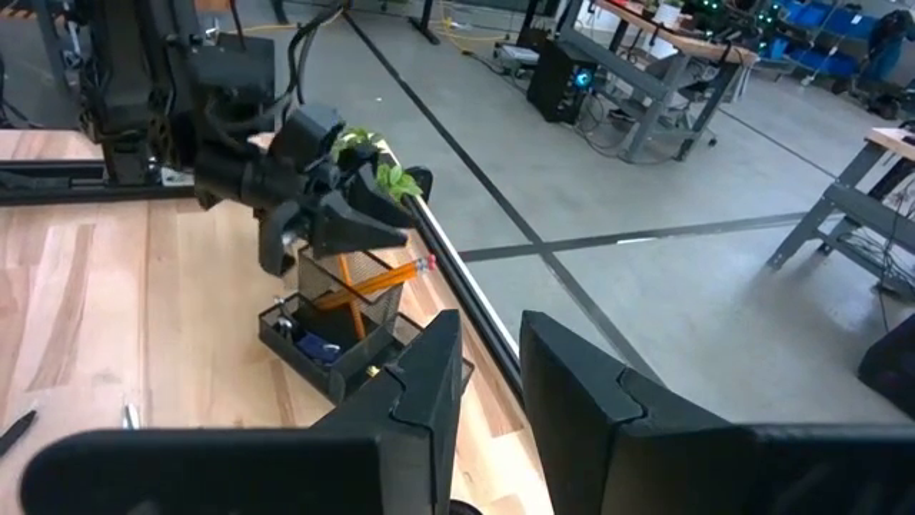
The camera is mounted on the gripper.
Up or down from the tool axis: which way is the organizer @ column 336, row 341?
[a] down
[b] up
a
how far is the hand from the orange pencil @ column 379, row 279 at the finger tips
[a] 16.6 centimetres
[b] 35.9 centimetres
b
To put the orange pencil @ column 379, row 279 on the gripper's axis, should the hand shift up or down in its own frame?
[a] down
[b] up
a
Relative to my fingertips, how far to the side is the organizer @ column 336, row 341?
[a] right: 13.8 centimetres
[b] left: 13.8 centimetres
b
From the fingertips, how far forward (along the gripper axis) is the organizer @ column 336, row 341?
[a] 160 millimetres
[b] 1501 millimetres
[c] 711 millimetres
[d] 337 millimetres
d
